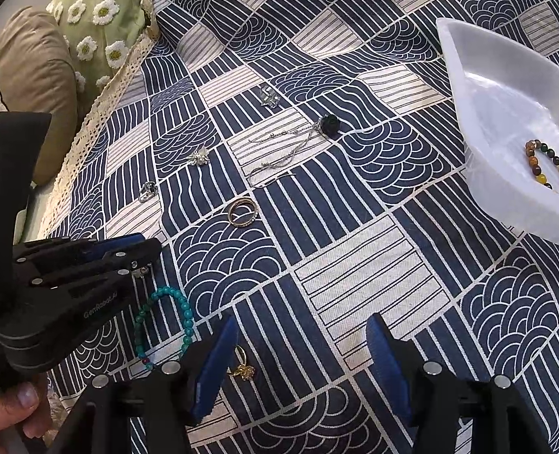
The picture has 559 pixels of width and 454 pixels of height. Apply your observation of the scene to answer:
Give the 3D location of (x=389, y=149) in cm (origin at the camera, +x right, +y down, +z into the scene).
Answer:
(8.5, -6.3, 18.4)

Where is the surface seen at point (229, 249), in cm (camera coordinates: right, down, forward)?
(-3.4, 1.5, 17.4)

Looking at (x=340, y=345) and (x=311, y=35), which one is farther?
(x=311, y=35)

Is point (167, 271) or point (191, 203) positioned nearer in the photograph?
point (167, 271)

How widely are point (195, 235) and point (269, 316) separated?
0.276 ft

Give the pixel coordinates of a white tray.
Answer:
(510, 110)

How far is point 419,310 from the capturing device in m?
0.127

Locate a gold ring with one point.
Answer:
(241, 368)

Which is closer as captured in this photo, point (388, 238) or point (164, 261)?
point (388, 238)

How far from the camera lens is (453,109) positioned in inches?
7.66

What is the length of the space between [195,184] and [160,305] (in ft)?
0.339

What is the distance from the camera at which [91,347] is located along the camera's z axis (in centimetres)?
16.7

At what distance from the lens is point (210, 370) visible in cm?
7.7

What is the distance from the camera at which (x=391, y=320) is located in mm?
130

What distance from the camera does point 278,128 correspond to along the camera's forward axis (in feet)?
0.728

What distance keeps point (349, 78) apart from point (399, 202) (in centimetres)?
16.7

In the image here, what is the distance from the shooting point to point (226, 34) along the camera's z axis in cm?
30.9

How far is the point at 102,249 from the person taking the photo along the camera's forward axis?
15.4 cm

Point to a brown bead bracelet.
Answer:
[552, 168]

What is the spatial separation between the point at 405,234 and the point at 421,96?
0.165 metres

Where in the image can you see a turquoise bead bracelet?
[162,323]
